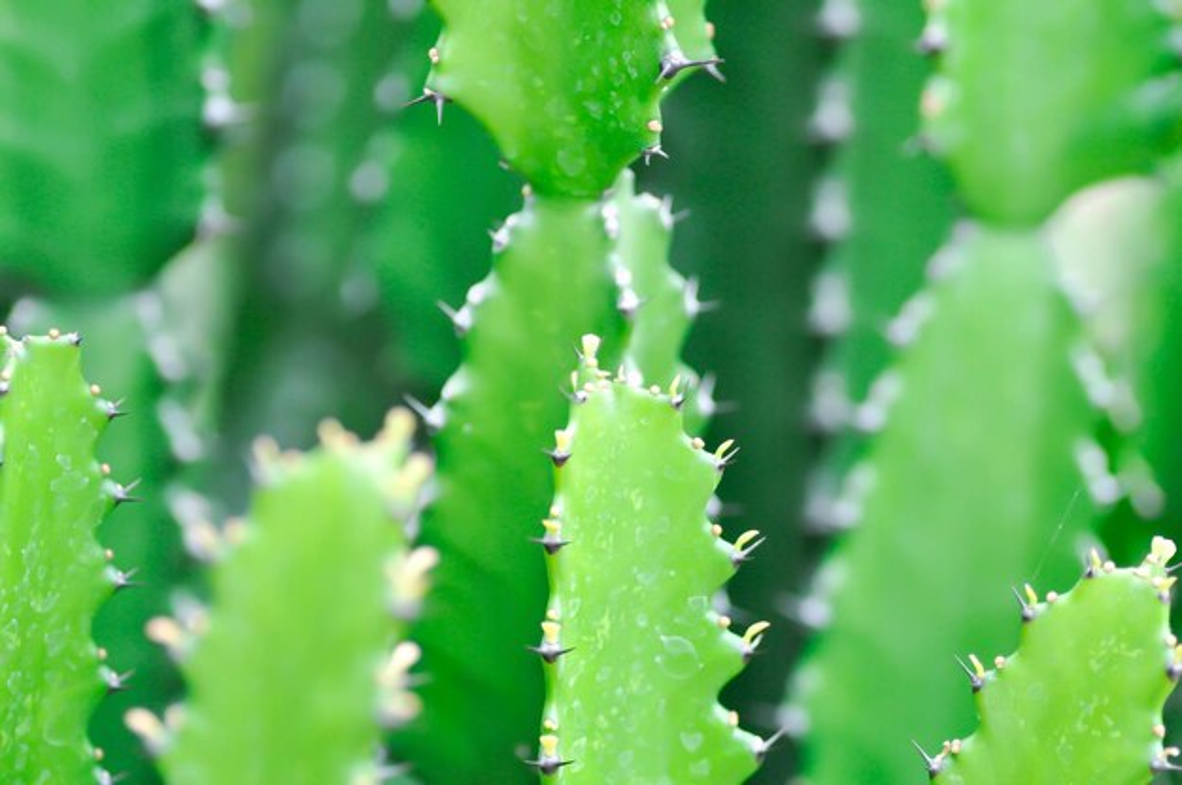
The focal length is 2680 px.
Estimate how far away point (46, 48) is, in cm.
80.3
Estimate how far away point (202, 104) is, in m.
0.830
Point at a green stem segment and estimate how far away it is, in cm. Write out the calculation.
Location: (639, 597)
Edges: (593, 336), (650, 782)
Apparent size = √((650 - 593)² + (782 - 336)²) = 450 px
Real size ≈ 11.0 cm
Distance from the camera = focal length × real size / apparent size = 2680 × 11.0 / 450 = 65.5 cm
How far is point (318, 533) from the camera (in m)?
0.540
